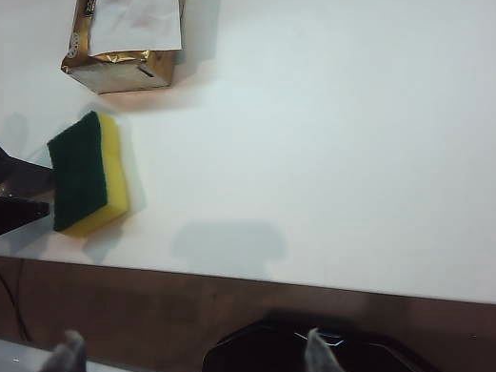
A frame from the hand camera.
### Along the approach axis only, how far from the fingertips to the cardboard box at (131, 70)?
32.7 cm

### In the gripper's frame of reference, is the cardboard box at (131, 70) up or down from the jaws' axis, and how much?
4.8 cm down

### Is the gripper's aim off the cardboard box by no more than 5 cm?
no

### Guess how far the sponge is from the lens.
39.7 cm

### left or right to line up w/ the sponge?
left

